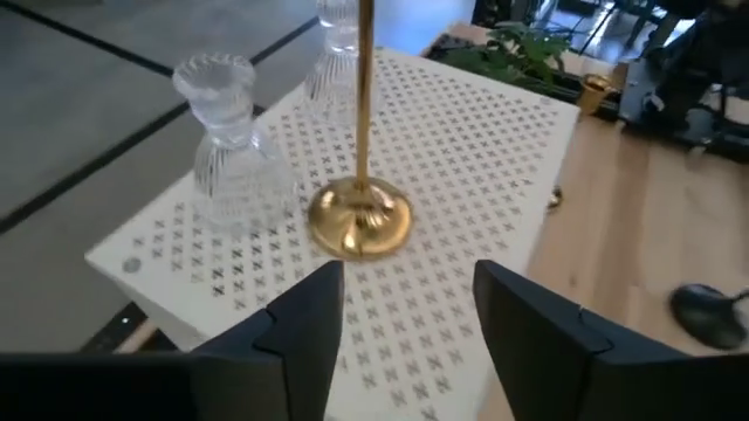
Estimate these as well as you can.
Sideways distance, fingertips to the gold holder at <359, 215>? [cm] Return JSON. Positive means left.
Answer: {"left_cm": 2.1}
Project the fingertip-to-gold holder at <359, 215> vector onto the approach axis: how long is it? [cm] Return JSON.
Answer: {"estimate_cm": 12.0}
